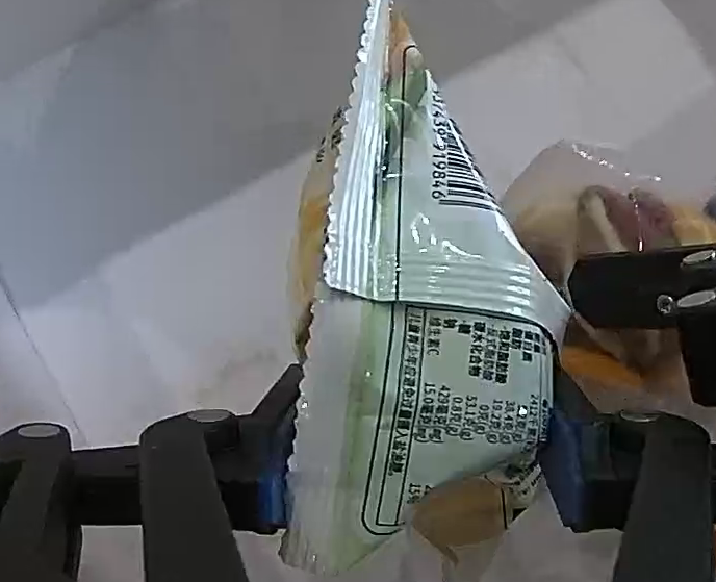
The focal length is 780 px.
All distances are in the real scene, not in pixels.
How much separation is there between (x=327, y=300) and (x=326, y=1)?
0.184 metres

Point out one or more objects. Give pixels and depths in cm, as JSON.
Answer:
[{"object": "pale green foil packet", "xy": [431, 337], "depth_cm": 11.3}]

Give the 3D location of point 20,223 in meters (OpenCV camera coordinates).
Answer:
(-0.107, -0.019, 0.229)

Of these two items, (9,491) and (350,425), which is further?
(350,425)

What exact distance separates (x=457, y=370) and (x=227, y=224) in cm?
14.5

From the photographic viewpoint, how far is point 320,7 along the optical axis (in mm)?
261

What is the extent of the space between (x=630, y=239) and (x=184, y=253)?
13.3 cm

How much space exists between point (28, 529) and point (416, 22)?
0.235 metres

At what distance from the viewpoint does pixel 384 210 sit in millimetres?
116

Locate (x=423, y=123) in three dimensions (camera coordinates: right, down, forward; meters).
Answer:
(0.010, -0.027, 0.124)

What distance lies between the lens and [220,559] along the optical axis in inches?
2.90

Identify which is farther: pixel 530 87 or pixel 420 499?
pixel 530 87

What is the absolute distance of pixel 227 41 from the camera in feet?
0.829

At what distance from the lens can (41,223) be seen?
231 mm

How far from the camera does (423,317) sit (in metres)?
0.113

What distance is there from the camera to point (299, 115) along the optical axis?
0.254 meters

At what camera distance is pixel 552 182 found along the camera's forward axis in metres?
0.198

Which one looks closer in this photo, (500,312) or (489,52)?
(500,312)
